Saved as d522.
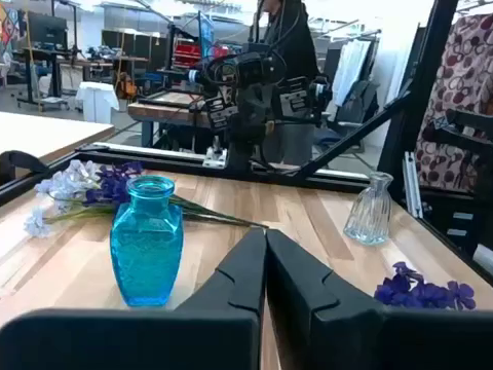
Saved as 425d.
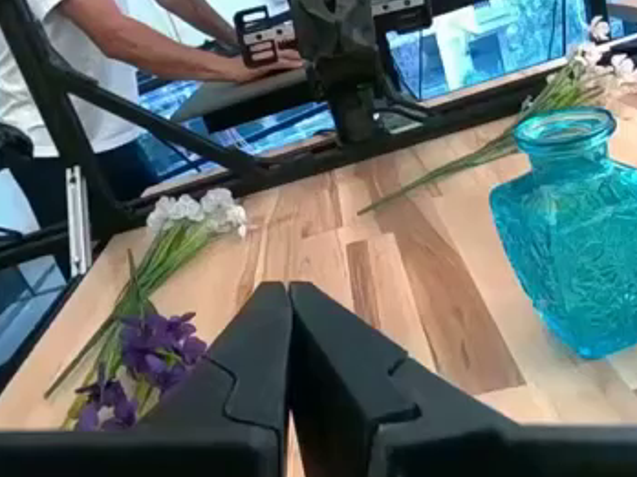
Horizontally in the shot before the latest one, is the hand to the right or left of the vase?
Right

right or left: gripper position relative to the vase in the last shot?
Left

